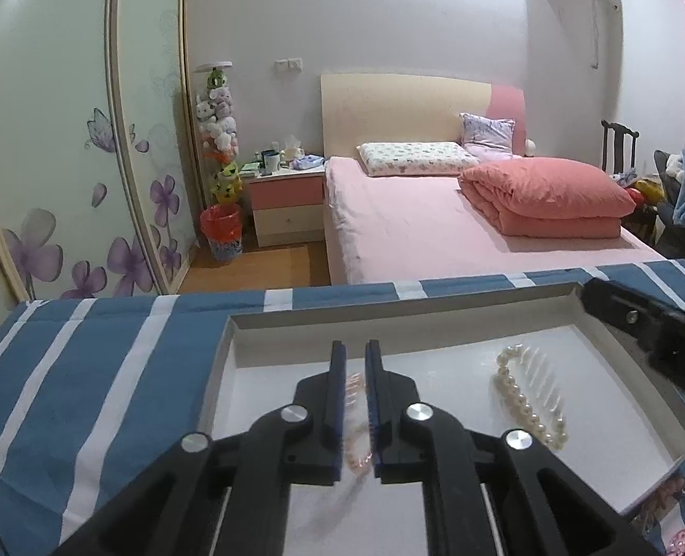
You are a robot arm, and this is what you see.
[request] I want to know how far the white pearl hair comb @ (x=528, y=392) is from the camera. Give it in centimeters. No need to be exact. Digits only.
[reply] 20
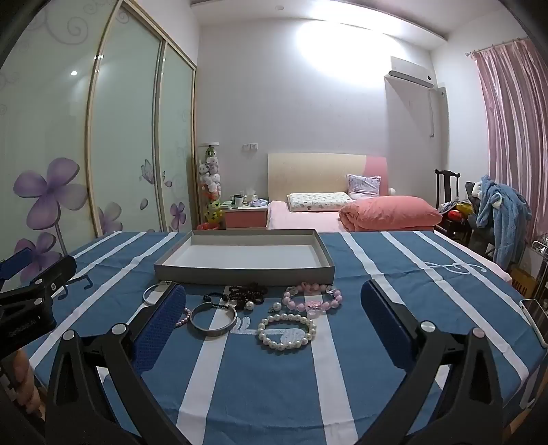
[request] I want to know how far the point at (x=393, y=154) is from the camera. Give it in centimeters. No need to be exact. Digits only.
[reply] 235
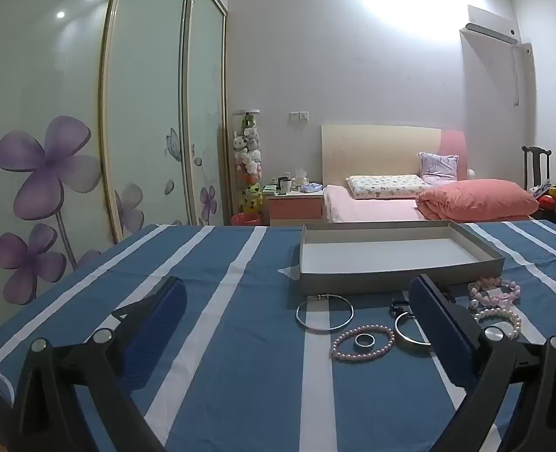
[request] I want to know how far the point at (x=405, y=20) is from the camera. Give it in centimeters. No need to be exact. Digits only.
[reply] 185
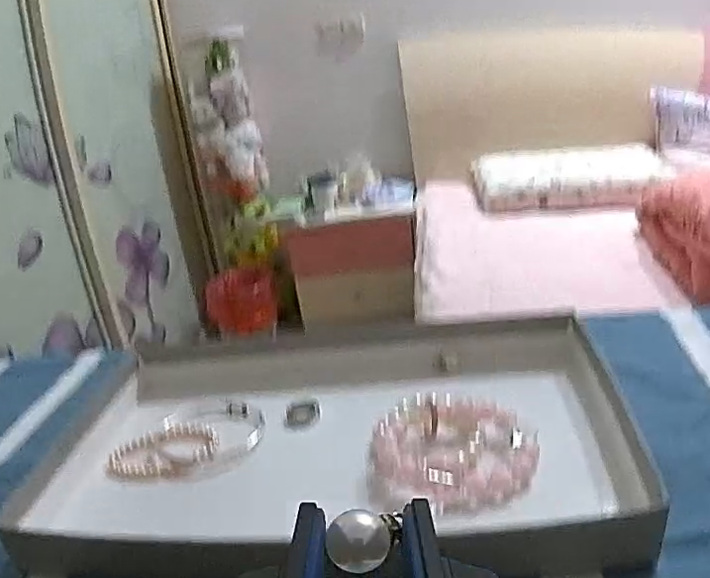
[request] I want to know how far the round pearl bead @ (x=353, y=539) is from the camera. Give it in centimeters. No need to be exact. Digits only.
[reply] 12
